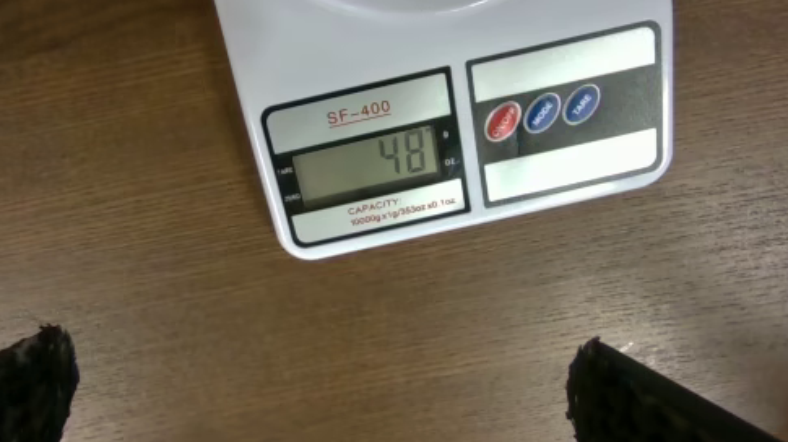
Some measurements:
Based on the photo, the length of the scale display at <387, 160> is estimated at 5.1 cm.
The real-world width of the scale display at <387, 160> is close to 1.8 cm.
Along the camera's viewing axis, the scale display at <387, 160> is 19.4 cm out.
